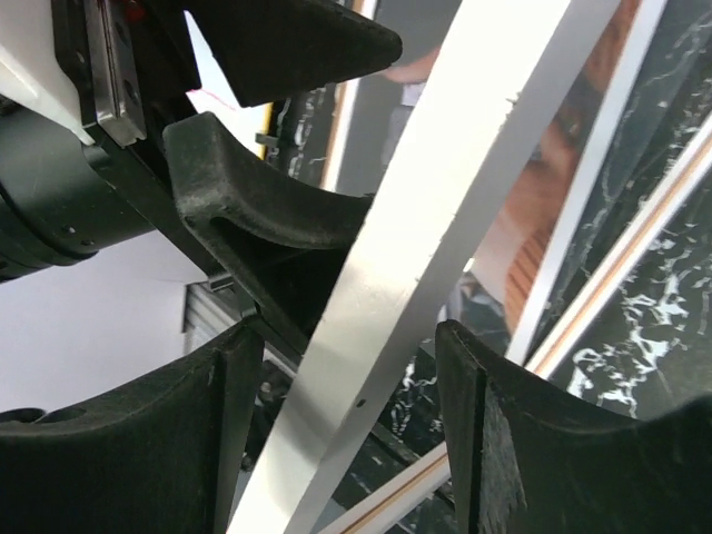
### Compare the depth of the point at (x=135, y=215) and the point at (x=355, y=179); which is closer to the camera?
the point at (x=135, y=215)

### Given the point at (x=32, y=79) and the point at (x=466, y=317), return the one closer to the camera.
the point at (x=32, y=79)

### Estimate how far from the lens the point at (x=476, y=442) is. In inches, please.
3.6in

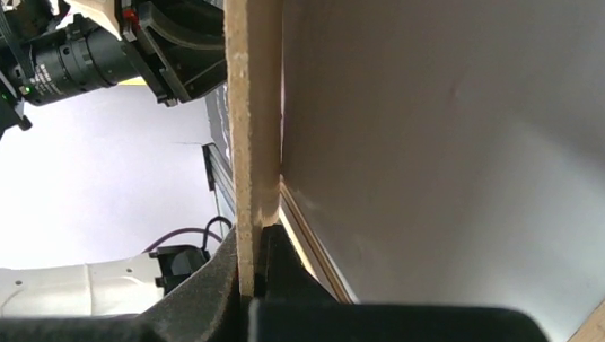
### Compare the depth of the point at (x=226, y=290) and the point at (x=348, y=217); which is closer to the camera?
the point at (x=226, y=290)

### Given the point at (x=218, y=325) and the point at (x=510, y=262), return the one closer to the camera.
the point at (x=218, y=325)

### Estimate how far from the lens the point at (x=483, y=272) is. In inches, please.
9.0in

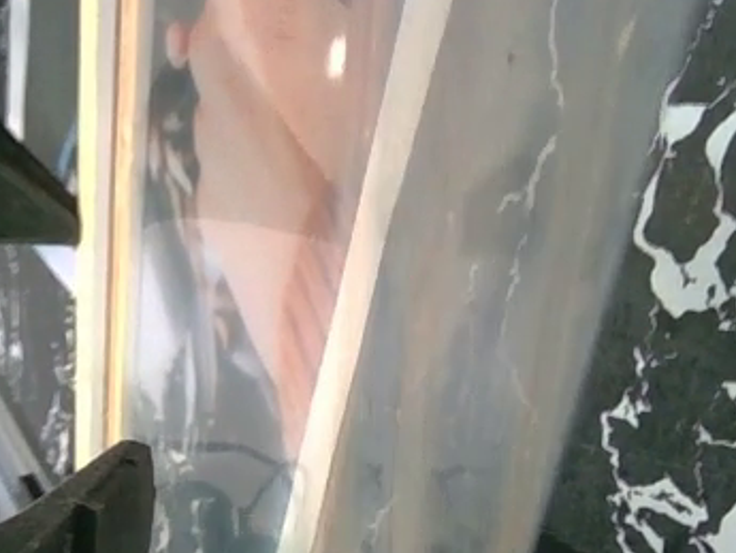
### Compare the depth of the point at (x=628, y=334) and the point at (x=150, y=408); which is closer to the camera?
the point at (x=628, y=334)

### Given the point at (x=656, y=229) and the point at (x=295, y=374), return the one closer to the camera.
the point at (x=656, y=229)

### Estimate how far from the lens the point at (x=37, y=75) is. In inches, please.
17.4in

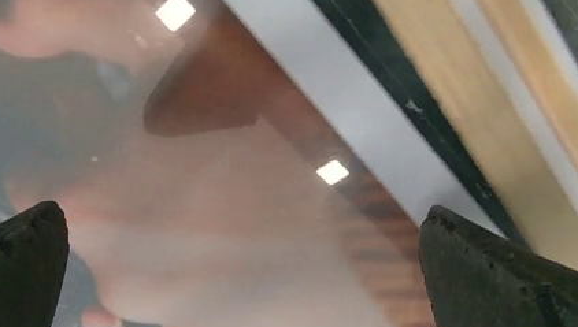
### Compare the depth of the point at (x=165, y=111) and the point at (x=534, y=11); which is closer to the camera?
the point at (x=534, y=11)

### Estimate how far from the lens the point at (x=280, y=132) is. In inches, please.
6.4in

